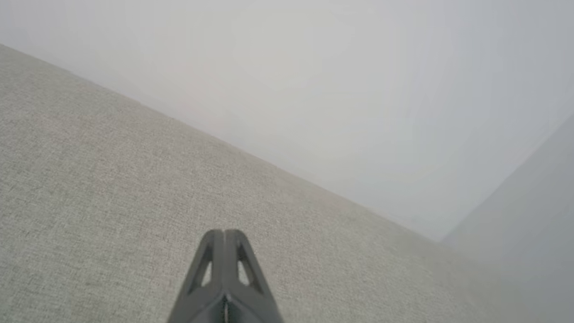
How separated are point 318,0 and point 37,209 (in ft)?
1.703

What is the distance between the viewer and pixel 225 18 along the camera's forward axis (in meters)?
0.568

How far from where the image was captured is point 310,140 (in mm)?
699

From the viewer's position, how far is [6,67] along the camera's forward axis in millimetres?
338

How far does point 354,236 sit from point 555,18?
56.8cm

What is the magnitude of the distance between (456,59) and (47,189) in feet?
2.224

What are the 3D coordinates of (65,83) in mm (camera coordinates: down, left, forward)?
(-94, 261, 379)

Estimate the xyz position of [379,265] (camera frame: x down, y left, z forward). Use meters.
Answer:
(0.113, -0.099, 0.389)

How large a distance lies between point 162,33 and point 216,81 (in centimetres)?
11.9

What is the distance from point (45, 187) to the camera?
22.5 cm

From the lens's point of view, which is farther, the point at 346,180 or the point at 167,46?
the point at 346,180

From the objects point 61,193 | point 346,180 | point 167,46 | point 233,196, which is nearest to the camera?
point 61,193

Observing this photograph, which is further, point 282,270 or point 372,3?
point 372,3

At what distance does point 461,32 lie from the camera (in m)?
0.650

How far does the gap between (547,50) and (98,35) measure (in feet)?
2.599

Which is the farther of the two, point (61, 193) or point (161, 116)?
point (161, 116)

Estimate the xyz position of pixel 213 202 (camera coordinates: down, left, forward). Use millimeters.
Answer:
(38, 69, 317)

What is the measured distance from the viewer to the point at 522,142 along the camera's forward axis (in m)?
0.790

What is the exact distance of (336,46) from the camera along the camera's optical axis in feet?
2.044

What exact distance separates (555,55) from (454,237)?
43.0 cm

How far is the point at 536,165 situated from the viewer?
0.831m

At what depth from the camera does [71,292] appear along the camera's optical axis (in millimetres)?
177

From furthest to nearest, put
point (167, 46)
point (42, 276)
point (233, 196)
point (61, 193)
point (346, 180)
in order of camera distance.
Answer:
point (346, 180) > point (167, 46) > point (233, 196) > point (61, 193) > point (42, 276)
